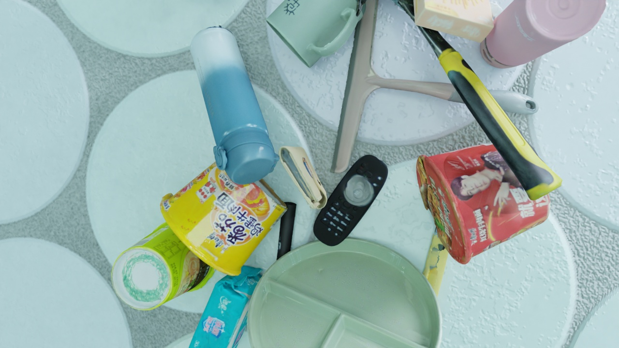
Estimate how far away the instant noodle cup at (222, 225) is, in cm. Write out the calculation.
Edge pixels: (165, 195), (249, 257)
Real size parallel to the image plane ≈ 13.6 cm
Apparent size = √((249 − 165)² + (257 − 195)²) = 104 px
Focal length ≈ 440 px
Depth = focal length × real size / apparent size = 440 × 13.6 / 104 = 57.5 cm
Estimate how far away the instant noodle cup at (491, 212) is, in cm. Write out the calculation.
Edge pixels: (419, 156), (473, 256)
Real size parallel to the image plane ≈ 13.6 cm
Apparent size = √((473 − 419)² + (256 − 156)²) = 114 px
Depth = focal length × real size / apparent size = 440 × 13.6 / 114 = 52.5 cm
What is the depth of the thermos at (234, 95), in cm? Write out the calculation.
Edge pixels: (201, 29), (255, 181)
Real size parallel to the image plane ≈ 19.7 cm
Apparent size = √((255 − 201)² + (181 − 29)²) = 161 px
Depth = focal length × real size / apparent size = 440 × 19.7 / 161 = 53.8 cm
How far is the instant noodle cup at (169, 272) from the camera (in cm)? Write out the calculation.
Edge pixels: (120, 299), (189, 249)
Real size parallel to the image plane ≈ 11.4 cm
Apparent size = √((189 − 120)² + (299 − 249)²) = 85 px
Depth = focal length × real size / apparent size = 440 × 11.4 / 85 = 59.0 cm
